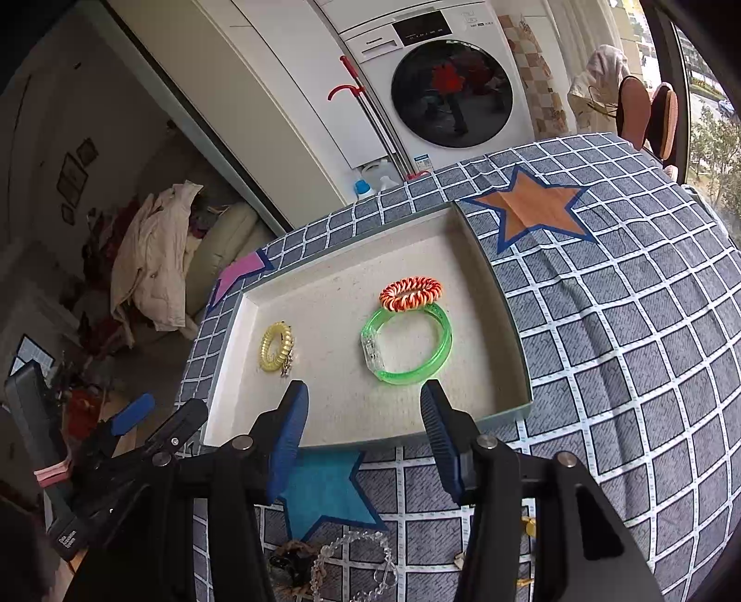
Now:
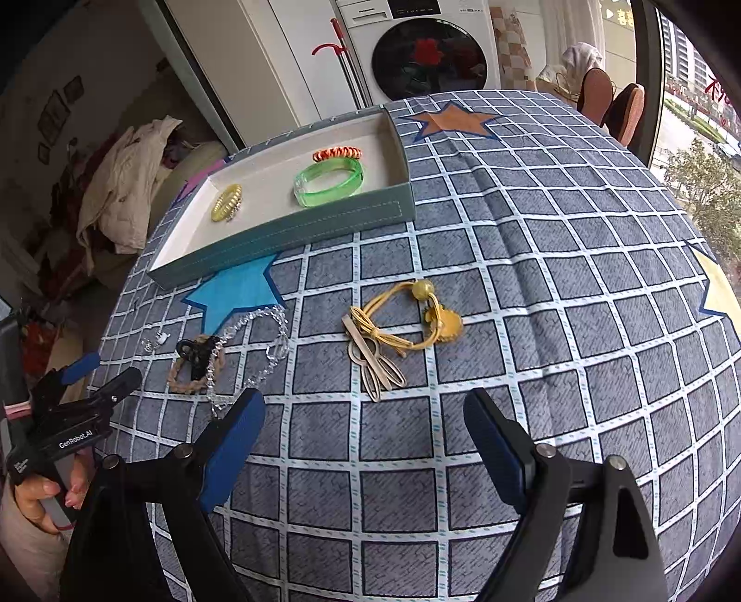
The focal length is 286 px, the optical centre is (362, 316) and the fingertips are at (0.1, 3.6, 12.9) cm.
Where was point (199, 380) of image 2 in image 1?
[302, 588]
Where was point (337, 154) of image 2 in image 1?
[415, 305]
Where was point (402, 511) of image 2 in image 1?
out of view
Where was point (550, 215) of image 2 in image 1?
[663, 385]
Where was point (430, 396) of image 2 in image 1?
out of view
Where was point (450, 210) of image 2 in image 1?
[565, 399]
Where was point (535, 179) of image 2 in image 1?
[646, 319]
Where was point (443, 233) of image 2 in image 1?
[559, 440]
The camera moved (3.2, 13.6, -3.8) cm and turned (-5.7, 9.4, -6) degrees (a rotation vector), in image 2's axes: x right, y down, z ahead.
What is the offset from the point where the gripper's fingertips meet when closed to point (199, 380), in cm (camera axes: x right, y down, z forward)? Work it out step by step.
In image 1: (302, 588)
Lens distortion: too large to triangulate
Depth: about 18.3 cm
Right of the camera: about -12.1 cm
Down from the camera: about 4.8 cm
From the fingertips = (right, down, depth) - fingertips = (-12.1, 4.8, 18.3) - (0.1, 3.6, 12.9) = (-12.2, 1.2, 5.4) cm
Is that point where the fingertips would close? no
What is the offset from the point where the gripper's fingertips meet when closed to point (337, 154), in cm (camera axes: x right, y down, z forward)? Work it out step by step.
In image 1: (415, 305)
Lens distortion: too large to triangulate
Depth: about 25.7 cm
Right of the camera: about -2.6 cm
Down from the camera: about -16.5 cm
From the fingertips = (right, down, depth) - fingertips = (-2.6, -16.5, 25.7) - (0.1, 3.6, 12.9) = (-2.7, -20.1, 12.8) cm
Is that point where the fingertips would close? no
